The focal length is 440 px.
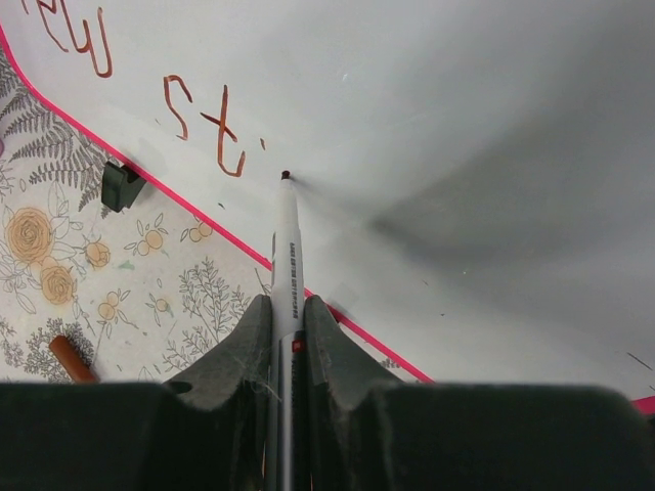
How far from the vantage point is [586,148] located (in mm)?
113

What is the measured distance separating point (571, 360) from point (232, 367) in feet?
0.451

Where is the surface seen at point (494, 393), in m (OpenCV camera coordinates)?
(0.013, 0.011, 0.035)

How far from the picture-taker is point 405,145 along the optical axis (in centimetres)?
14.1

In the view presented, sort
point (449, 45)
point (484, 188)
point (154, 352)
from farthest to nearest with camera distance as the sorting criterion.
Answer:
point (154, 352)
point (484, 188)
point (449, 45)

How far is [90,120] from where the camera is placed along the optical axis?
0.243 m

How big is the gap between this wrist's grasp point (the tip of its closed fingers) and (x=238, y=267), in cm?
13.0

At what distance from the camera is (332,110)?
147 millimetres

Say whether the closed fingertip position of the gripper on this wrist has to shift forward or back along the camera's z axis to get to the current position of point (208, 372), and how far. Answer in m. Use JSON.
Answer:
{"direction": "back", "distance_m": 0.067}

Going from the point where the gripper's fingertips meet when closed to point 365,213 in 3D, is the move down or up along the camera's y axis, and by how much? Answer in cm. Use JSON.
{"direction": "up", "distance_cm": 3.2}

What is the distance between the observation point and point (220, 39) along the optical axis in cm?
15.2

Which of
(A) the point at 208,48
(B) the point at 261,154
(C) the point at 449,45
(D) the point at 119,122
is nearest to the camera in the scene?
(C) the point at 449,45

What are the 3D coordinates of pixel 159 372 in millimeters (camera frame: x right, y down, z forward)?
(-111, 84, 282)

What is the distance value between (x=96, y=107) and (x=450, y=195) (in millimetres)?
195

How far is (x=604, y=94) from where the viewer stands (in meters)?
0.103

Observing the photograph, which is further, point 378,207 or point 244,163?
point 244,163

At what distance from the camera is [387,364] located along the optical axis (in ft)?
0.851

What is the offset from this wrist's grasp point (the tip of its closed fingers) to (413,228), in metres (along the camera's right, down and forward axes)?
(0.045, -0.026, 0.016)

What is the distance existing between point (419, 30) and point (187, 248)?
0.205 m

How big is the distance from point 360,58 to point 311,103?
2.6cm

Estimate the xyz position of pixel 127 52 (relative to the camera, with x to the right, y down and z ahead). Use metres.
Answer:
(-0.086, -0.083, 0.184)

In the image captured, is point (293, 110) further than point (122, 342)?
No

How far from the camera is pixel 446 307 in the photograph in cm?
18.7

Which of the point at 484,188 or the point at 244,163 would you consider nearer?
the point at 484,188

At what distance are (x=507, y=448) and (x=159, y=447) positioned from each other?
0.089ft

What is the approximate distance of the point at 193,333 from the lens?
277 millimetres

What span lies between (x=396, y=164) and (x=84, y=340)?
254 mm
